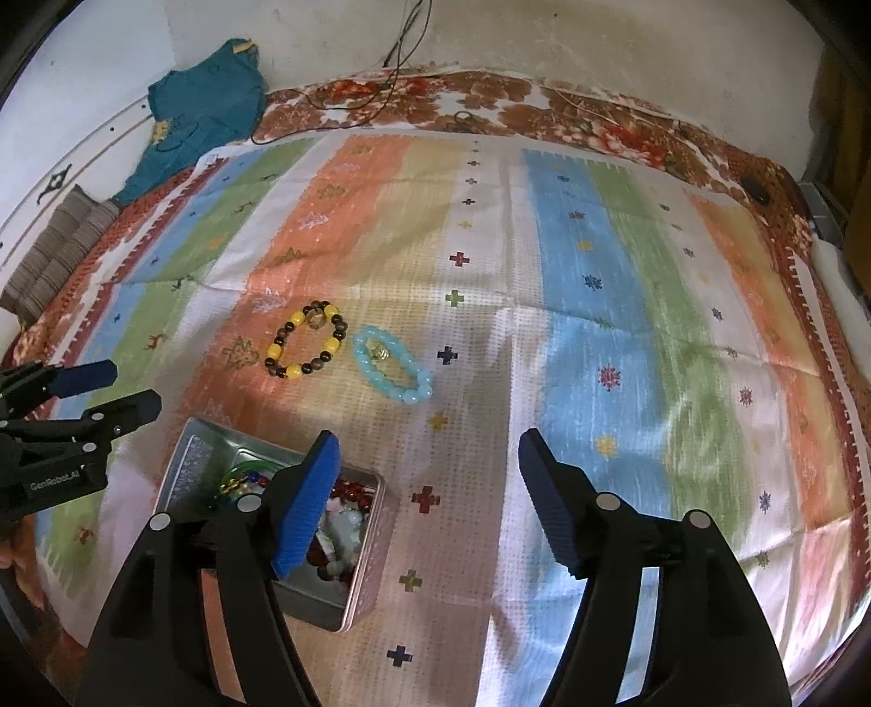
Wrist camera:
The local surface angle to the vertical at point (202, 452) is 3 degrees.
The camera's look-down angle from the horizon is 58 degrees.
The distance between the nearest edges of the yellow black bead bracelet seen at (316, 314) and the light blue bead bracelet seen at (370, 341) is 0.5 in.
